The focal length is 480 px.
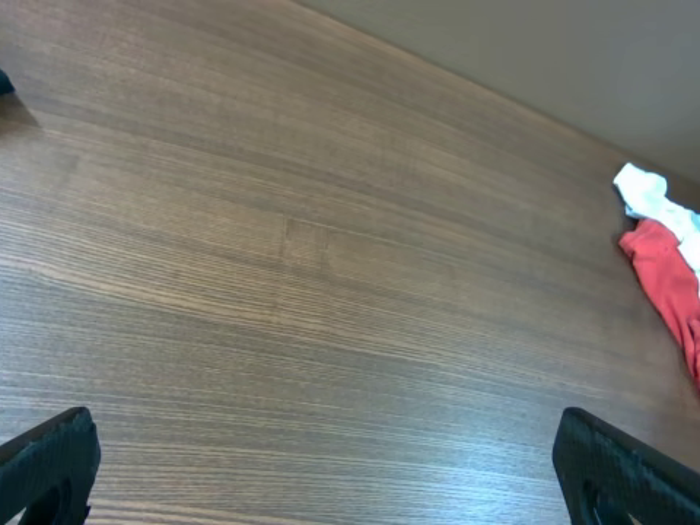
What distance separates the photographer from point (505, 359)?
0.44m

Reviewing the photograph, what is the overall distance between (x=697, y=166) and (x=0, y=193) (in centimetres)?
88.9

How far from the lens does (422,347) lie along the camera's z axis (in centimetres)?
40.2

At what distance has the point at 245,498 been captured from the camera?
29.3cm

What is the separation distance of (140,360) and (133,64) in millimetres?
252

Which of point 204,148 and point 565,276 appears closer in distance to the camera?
point 204,148

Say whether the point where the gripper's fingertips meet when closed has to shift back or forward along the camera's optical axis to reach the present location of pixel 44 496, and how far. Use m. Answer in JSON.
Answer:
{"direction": "back", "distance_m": 0.017}

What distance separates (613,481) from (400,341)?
0.32 meters

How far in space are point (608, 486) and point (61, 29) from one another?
0.46 meters

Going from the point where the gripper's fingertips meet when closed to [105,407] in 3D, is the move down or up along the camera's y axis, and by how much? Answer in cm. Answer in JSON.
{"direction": "down", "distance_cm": 5.4}

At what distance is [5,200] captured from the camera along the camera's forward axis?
0.30m

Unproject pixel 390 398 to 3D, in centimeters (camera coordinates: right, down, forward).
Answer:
(3.1, 10.6, 36.9)

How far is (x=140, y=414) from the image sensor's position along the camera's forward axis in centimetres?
28.6

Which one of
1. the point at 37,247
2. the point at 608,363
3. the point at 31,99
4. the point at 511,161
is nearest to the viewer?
the point at 37,247

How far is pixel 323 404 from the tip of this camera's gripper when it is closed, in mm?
257

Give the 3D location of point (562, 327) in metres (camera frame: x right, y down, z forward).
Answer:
(0.216, 0.067, 0.491)

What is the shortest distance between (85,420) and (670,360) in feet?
2.05

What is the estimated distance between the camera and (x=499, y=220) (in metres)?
0.52

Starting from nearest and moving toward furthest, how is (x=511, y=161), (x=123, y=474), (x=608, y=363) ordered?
(x=123, y=474) → (x=608, y=363) → (x=511, y=161)

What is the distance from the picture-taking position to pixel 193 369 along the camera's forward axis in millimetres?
311

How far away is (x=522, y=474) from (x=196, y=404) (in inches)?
10.74

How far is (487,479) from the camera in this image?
37.8 cm

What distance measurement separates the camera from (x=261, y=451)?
1.015 ft

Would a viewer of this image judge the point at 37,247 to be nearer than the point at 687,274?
Yes

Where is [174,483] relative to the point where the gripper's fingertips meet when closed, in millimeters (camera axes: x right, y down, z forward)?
(-101, 99, 184)

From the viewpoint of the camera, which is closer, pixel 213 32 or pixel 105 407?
pixel 105 407

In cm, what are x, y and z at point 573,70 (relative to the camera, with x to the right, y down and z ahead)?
(27.6, -23.7, 59.3)
